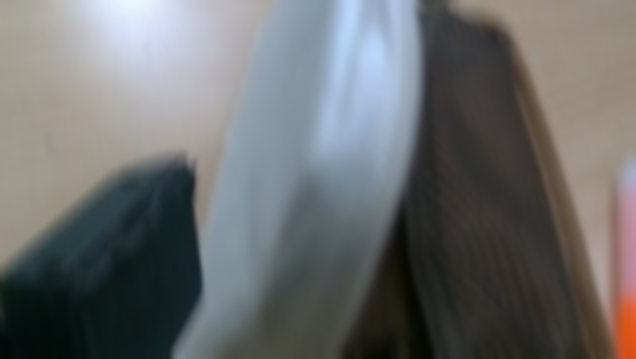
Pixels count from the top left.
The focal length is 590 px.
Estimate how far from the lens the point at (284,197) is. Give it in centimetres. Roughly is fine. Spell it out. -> Eleven centimetres
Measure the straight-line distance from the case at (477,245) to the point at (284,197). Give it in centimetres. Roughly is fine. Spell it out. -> Nine centimetres
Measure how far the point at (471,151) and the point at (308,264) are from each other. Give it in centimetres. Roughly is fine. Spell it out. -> Twelve centimetres
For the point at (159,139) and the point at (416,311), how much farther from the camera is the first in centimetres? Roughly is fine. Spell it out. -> Twelve centimetres
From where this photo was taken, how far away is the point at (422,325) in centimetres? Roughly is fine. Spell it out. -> Fifteen centimetres
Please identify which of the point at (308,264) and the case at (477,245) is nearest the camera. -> The point at (308,264)
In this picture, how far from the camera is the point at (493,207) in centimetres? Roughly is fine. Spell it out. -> Nineteen centimetres
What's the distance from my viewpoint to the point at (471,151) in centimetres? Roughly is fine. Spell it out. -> Twenty-one centimetres
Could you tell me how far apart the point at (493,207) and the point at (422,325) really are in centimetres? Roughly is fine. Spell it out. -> Six centimetres
